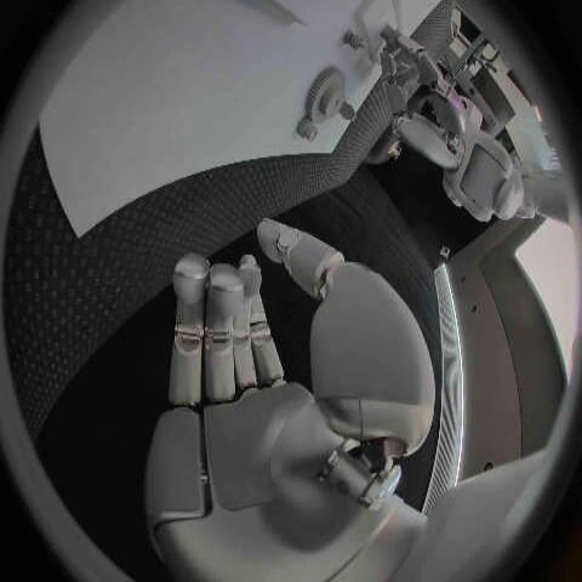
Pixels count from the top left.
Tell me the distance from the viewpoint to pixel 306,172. around 29.3 cm
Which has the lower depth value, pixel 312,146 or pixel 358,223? pixel 312,146
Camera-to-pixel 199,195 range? around 13.6 cm
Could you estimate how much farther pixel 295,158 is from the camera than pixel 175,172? around 12.7 cm
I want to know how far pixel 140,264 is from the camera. around 12.3 cm
